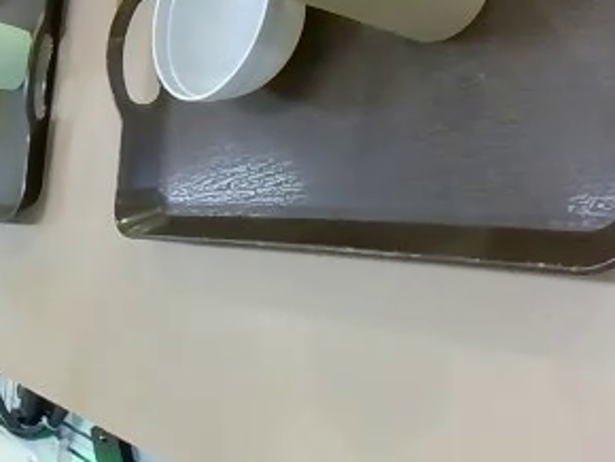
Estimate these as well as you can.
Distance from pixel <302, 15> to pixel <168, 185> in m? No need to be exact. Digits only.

0.17

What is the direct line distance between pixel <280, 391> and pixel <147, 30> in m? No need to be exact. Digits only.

0.30

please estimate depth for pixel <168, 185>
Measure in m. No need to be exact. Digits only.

0.54

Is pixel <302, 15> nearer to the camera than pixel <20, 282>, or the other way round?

pixel <302, 15>

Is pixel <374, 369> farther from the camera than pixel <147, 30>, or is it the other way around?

pixel <147, 30>

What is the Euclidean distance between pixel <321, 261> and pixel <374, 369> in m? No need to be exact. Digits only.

0.07

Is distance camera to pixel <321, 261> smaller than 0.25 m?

No

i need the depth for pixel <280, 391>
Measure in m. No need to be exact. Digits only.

0.45

